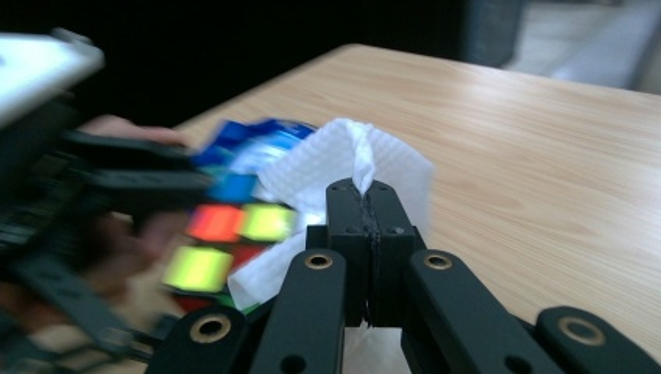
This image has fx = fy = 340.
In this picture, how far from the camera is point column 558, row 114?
I'd estimate 370mm.
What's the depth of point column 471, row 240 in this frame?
Roughly 260mm from the viewpoint.
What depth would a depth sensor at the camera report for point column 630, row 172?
Roughly 289mm.
